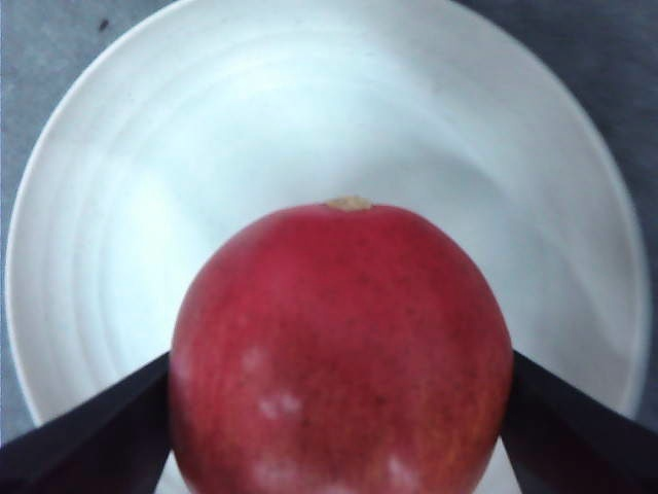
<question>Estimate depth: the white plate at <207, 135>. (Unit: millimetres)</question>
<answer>Approx. 169 mm.</answer>
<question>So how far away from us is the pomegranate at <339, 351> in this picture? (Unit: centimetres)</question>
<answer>Approx. 8.1 cm.</answer>
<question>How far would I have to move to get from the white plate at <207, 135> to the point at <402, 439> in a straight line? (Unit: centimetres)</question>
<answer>Approx. 12.9 cm.</answer>
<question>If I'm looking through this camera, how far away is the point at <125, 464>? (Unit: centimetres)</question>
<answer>Approx. 8.0 cm.</answer>
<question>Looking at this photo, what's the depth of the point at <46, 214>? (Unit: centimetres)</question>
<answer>Approx. 16.6 cm.</answer>
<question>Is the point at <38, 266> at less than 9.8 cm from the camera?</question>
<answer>No.</answer>
